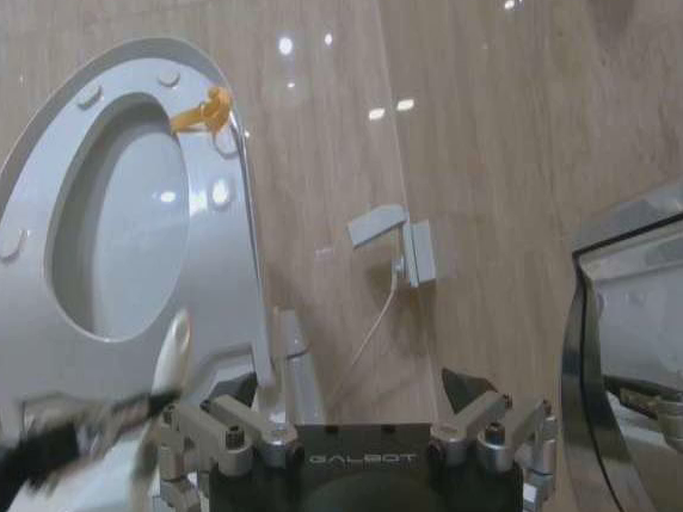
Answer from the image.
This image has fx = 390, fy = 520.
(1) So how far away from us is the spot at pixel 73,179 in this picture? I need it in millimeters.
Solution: About 589 millimeters from the camera.
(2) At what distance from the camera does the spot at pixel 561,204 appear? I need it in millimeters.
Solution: Looks like 326 millimeters.
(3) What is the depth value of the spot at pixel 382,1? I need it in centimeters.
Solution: 90.8 centimeters, roughly.
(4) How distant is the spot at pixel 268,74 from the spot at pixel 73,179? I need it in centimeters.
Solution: Best guess: 47.9 centimeters.
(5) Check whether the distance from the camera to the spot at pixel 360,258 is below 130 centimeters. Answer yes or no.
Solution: yes
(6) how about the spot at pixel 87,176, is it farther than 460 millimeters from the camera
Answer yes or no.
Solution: yes
